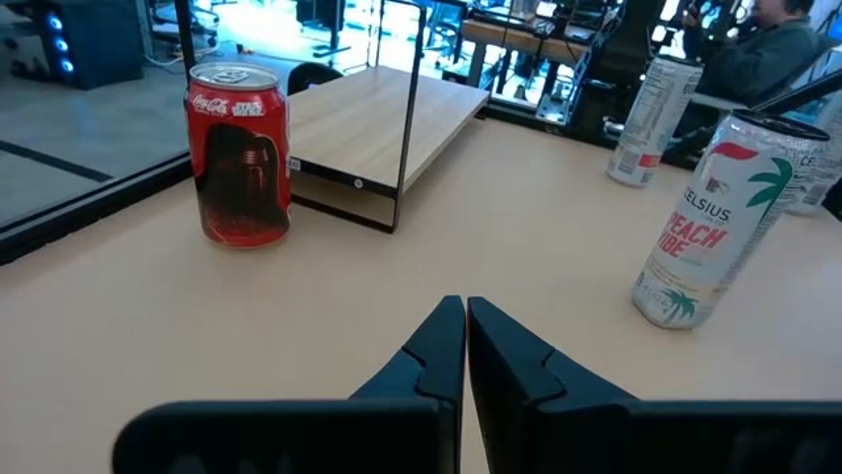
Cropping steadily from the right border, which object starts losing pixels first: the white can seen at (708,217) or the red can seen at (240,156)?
the white can
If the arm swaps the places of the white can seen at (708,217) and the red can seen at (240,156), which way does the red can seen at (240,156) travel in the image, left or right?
right
